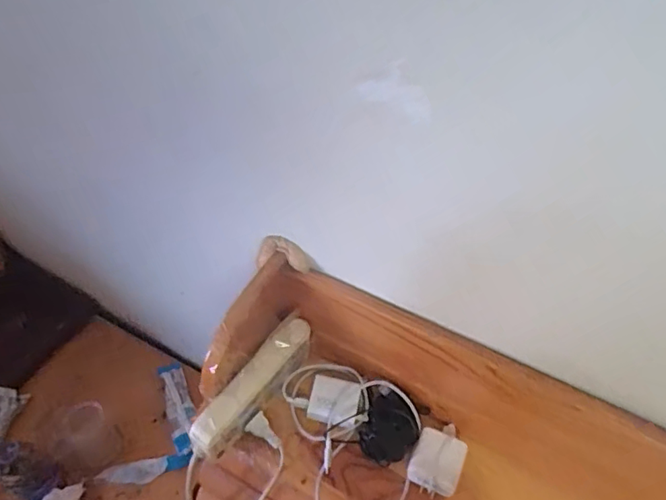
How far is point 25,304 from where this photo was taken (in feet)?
3.49

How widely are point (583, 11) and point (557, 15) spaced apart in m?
0.02

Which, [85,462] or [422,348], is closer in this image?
[422,348]

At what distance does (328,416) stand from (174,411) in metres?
0.48

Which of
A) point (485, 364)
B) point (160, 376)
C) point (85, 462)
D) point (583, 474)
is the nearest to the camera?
point (485, 364)

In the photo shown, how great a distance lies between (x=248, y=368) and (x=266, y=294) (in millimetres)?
83

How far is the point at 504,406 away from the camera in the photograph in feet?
1.86

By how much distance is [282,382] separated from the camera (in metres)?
0.62

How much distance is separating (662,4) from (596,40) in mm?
50

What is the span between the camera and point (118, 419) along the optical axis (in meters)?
0.95

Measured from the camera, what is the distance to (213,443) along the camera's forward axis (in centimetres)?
52.9

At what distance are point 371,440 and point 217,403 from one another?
0.578ft

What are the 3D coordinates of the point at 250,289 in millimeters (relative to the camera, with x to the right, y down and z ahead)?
(-84, 40, 533)

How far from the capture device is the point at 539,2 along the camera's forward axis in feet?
1.20

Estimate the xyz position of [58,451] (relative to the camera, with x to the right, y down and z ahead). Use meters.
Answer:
(-0.471, 0.345, 0.899)

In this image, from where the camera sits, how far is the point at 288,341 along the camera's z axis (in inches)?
23.38

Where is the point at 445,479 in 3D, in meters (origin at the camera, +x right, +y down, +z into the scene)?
(0.122, 0.248, 0.558)

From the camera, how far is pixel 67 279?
104.9cm

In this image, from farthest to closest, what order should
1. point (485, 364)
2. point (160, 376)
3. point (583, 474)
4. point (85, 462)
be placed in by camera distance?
point (160, 376), point (85, 462), point (583, 474), point (485, 364)

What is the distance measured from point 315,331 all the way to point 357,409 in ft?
0.34

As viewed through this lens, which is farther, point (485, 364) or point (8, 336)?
point (8, 336)

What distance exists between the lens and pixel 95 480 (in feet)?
2.95
